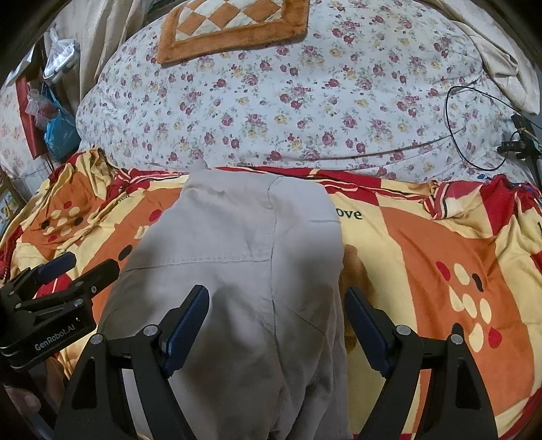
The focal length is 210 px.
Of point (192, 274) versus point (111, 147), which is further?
point (111, 147)

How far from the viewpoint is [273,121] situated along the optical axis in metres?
0.38

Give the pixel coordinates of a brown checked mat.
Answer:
(233,26)

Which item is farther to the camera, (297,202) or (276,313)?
(297,202)

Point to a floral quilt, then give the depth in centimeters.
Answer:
(288, 102), 36.8 centimeters

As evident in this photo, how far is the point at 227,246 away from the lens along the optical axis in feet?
0.55

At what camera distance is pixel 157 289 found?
14.3 centimetres

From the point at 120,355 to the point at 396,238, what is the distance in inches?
11.96

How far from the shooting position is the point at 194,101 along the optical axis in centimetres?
40.0

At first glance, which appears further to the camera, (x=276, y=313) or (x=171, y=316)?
(x=276, y=313)

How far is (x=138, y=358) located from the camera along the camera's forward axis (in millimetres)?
51

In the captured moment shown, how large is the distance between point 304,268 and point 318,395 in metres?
0.09

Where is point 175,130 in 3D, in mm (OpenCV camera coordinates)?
(-243, -247, 425)

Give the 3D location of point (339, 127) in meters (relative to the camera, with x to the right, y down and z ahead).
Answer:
(0.127, -0.204, 0.359)

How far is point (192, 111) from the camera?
40.6cm

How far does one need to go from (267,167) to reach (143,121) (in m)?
0.40

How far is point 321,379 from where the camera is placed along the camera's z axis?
0.10m

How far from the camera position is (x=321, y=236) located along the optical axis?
15.4 cm

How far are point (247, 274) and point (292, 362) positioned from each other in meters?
0.07
